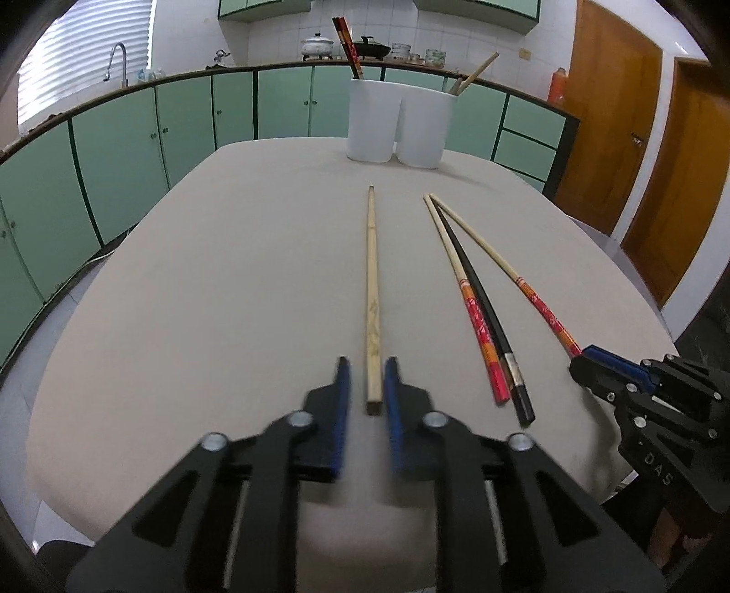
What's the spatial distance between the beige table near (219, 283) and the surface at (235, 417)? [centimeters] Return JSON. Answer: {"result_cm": 9}
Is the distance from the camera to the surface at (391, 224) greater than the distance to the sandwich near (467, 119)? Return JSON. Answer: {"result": null}
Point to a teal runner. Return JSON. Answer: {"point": null}
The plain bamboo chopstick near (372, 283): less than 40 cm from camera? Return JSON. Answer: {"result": true}
